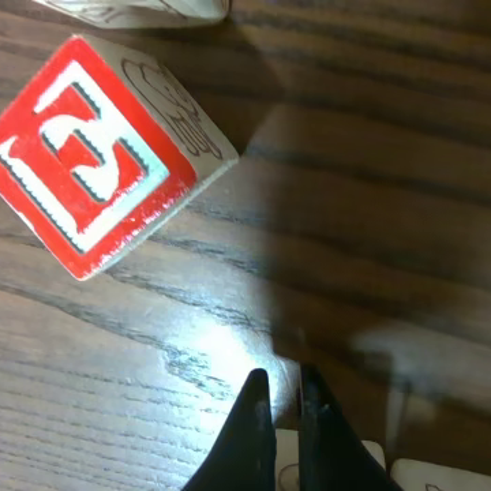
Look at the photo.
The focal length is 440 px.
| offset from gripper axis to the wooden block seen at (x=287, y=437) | right by 0 centimeters; down by 2 centimeters |
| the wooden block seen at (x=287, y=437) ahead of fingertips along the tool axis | 1 centimeter |
